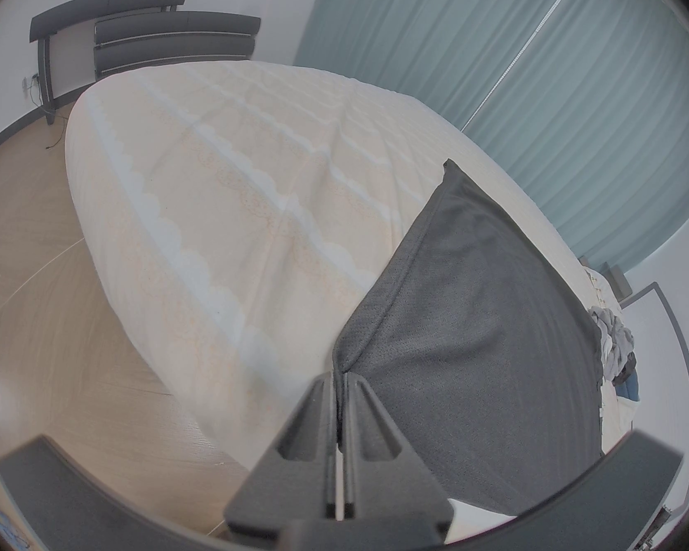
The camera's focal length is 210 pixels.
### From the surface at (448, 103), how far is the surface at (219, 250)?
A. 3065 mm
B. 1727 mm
B

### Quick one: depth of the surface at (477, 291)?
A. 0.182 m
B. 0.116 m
A

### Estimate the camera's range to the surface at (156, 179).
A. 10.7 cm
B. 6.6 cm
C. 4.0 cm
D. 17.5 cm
A

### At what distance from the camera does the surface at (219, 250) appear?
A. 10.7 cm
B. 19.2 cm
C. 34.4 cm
A

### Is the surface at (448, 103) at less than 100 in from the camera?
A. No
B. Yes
B

